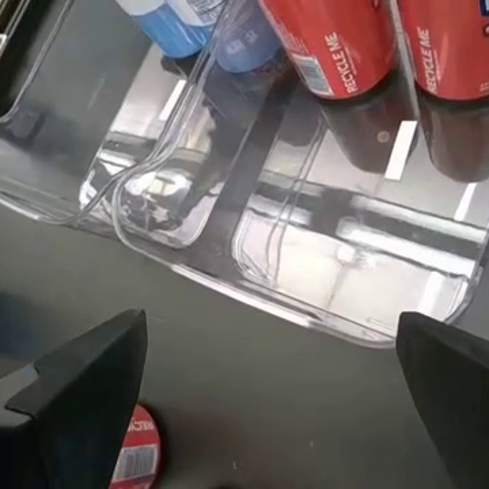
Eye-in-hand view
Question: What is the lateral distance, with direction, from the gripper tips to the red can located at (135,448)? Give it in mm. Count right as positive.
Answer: -68

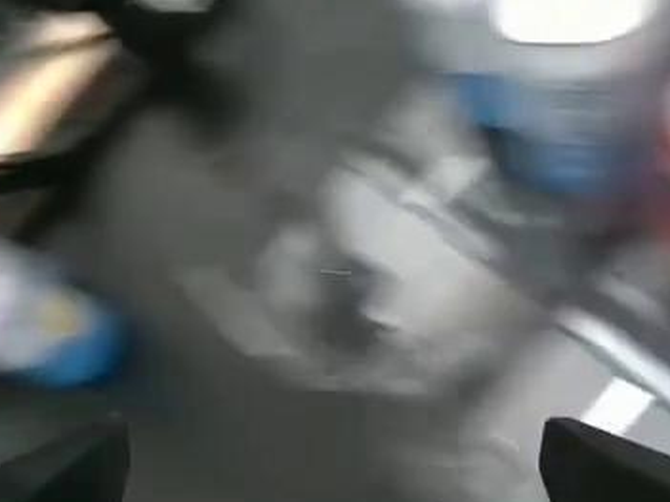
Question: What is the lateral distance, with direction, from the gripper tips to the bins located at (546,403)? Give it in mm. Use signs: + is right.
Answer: 131

